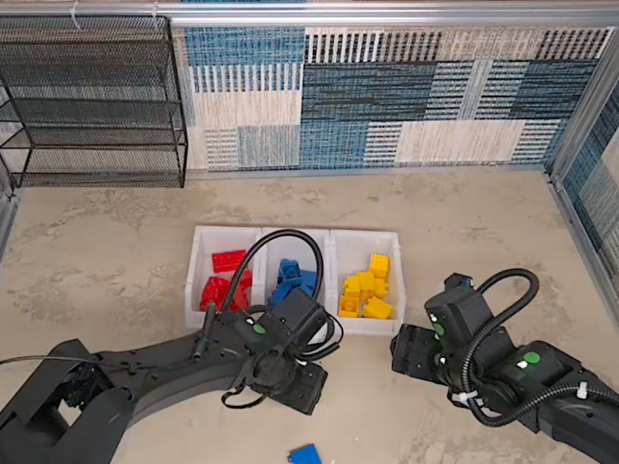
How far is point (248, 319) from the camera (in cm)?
67.4
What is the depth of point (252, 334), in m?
0.65
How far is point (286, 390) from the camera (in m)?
0.78
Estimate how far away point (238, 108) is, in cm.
114.5
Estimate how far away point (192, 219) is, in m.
1.16
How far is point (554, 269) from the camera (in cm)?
107.0
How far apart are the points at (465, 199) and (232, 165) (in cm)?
49.4
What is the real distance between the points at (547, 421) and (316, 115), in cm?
75.2
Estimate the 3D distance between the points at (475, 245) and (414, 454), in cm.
43.6
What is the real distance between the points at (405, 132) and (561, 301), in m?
0.44
